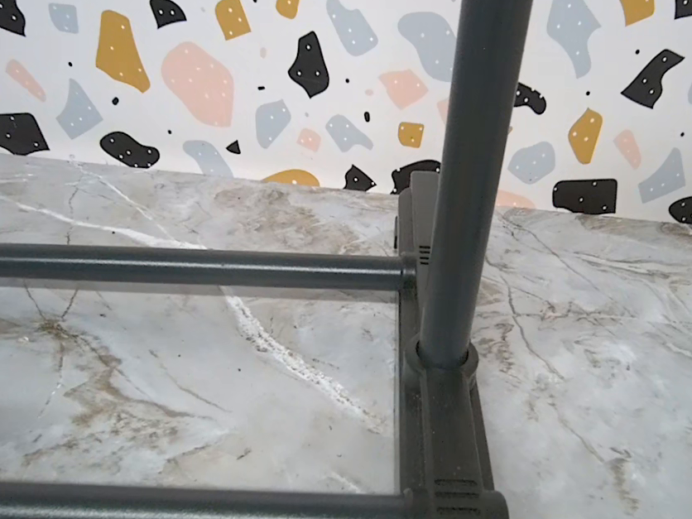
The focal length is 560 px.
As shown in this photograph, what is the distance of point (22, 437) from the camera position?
0.26 meters

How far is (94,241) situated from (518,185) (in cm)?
31.4

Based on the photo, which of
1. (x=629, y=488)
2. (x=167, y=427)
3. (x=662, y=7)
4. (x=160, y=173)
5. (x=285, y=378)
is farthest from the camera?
(x=160, y=173)

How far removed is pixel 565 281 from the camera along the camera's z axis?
365mm

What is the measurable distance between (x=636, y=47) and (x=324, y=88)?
0.755 feet

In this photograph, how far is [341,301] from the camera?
33.7cm

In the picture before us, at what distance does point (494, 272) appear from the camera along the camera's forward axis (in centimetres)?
37.2

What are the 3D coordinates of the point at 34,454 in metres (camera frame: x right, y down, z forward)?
(-0.130, 0.079, 0.247)

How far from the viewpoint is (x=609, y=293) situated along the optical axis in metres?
0.35

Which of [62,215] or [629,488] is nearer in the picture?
[629,488]

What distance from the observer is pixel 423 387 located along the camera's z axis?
0.22 metres

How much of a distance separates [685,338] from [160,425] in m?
0.30

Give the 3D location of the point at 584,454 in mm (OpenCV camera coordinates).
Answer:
(111, 85, 237)

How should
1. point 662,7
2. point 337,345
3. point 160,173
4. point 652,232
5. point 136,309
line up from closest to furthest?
point 337,345
point 136,309
point 662,7
point 652,232
point 160,173

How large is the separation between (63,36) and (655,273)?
0.48 meters

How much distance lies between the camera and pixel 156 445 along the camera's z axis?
249 mm

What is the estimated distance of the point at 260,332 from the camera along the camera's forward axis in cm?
31.3

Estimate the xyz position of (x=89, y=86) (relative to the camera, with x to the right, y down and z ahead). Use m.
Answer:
(-0.200, -0.124, 0.501)

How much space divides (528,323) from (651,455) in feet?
0.35

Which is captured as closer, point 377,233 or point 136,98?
point 377,233

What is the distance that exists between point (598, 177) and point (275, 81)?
265mm

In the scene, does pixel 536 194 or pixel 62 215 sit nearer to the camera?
pixel 62 215

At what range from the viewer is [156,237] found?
40.1 cm
